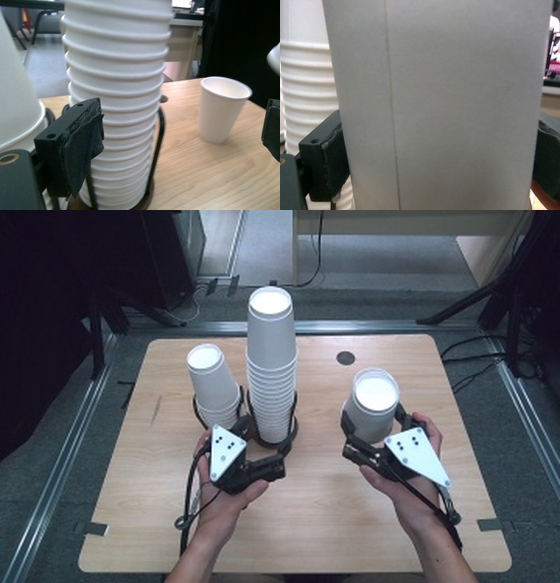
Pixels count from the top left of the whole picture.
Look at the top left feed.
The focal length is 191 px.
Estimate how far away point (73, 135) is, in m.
0.069
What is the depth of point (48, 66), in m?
2.288
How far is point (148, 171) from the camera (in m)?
0.227
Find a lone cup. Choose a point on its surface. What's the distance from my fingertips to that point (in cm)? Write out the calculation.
Where the fingertips would meet: at (179, 117), depth ≈ 11.4 cm
Lone cup: at (220, 108), depth ≈ 32.3 cm
Forward = object depth − fingertip depth = 32.3 − 11.4 = 20.9 cm
Right of the fingertips ≈ 8.8 cm
Down from the fingertips ≈ -0.1 cm
Distance = √(forward² + right² + down²) = √(20.9² + 8.8² + (-0.1)²) = 22.7 cm
